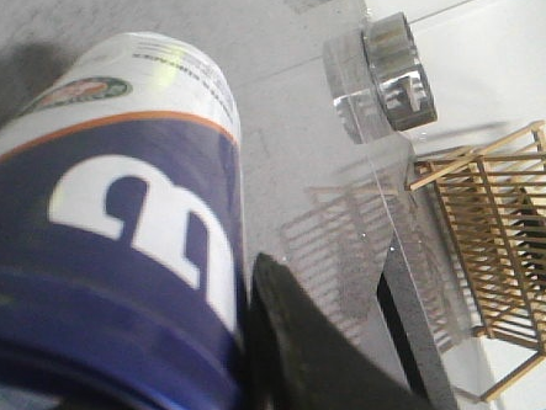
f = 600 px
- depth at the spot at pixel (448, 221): 140.0 centimeters
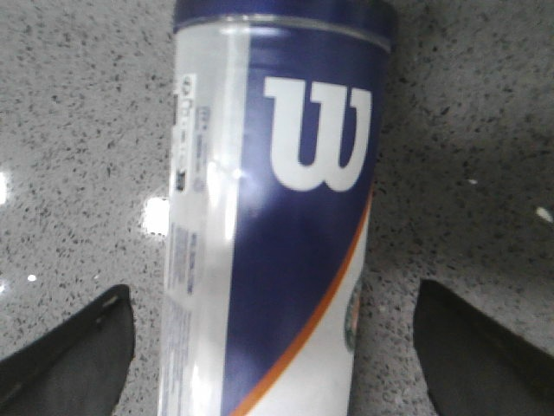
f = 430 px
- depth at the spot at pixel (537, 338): 18.0 centimeters
